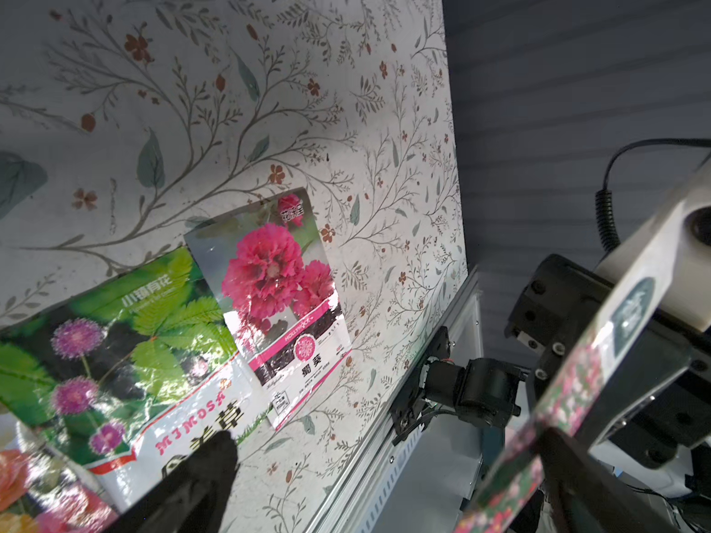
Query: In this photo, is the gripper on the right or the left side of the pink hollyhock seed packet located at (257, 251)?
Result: Right
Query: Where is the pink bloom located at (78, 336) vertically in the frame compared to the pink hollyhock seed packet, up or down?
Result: Down
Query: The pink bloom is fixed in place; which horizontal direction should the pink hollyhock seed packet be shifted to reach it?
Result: Left
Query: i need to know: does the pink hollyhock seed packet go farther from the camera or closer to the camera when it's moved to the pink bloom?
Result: Closer
